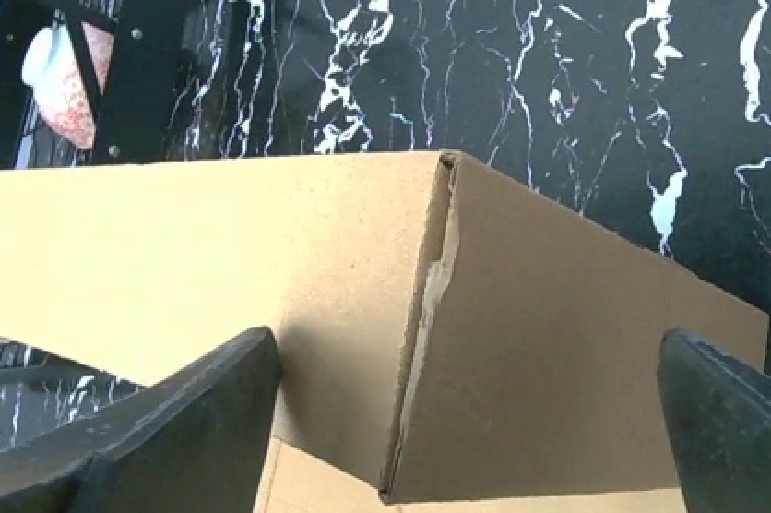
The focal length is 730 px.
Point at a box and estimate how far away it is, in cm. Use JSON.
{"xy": [471, 334], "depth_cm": 13.9}
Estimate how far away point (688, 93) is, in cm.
30.4
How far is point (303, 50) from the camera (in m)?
0.49
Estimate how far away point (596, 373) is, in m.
0.17
